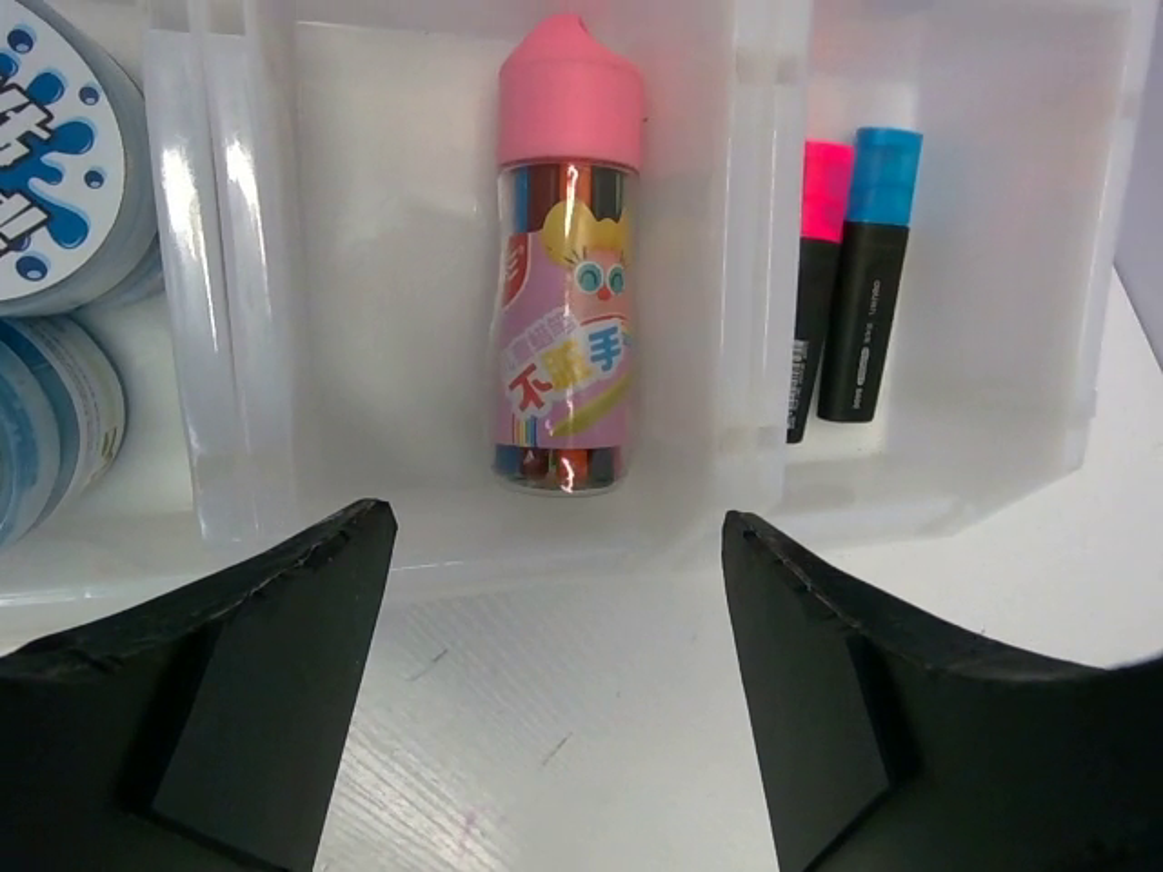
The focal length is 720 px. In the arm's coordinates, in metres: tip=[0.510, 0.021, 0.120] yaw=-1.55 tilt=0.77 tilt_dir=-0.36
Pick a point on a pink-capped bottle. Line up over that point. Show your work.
Pink-capped bottle: at (567, 255)
Spot straight below the gripper: (485, 457)
Error right in the image ≈ 0.021 m
Error up in the image ≈ 0.059 m
Image right, in the arm's axes = (cos(yaw), sin(yaw)) = (cos(-1.55), sin(-1.55)) = (0.021, -1.000)
Image up, in the arm's axes = (-sin(yaw), cos(yaw)) = (1.000, 0.021)
Move = error right × image right + error up × image up = 0.021 × (0.021, -1.000) + 0.059 × (1.000, 0.021) = (0.059, -0.020) m
Target = tip + move = (0.510, 0.021) + (0.059, -0.020) = (0.569, 0.001) m
Distance to move = √(0.059² + (-0.020)²) = 0.062 m
Lined up already (within 0.02 m)? 0.062 ≥ 0.02, so no
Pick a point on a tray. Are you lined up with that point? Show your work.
Tray: at (457, 527)
Spot straight below the gripper: (485, 457)
Error right in the image ≈ -0.007 m
Error up in the image ≈ -0.023 m
Image right, in the arm's axes = (cos(yaw), sin(yaw)) = (cos(-1.55), sin(-1.55)) = (0.021, -1.000)
Image up, in the arm's axes = (-sin(yaw), cos(yaw)) = (1.000, 0.021)
Move = error right × image right + error up × image up = -0.007 × (0.021, -1.000) + (-0.023) × (1.000, 0.021) = (-0.023, 0.007) m
Target = tip + move = (0.510, 0.021) + (-0.023, 0.007) = (0.487, 0.028) m
Distance to move = √((-0.023)² + 0.007²) = 0.024 m
Lined up (within 0.02 m)? 0.024 ≥ 0.02, so no
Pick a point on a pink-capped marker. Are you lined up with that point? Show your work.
Pink-capped marker: at (822, 300)
Spot straight below the gripper: (485, 457)
Error right in the image ≈ 0.124 m
Error up in the image ≈ 0.047 m
Image right, in the arm's axes = (cos(yaw), sin(yaw)) = (cos(-1.55), sin(-1.55)) = (0.021, -1.000)
Image up, in the arm's axes = (-sin(yaw), cos(yaw)) = (1.000, 0.021)
Move = error right × image right + error up × image up = 0.124 × (0.021, -1.000) + 0.047 × (1.000, 0.021) = (0.050, -0.123) m
Target = tip + move = (0.510, 0.021) + (0.050, -0.123) = (0.560, -0.102) m
Distance to move = √(0.050² + (-0.123)²) = 0.133 m
Lined up (within 0.02 m)? 0.133 ≥ 0.02, so no
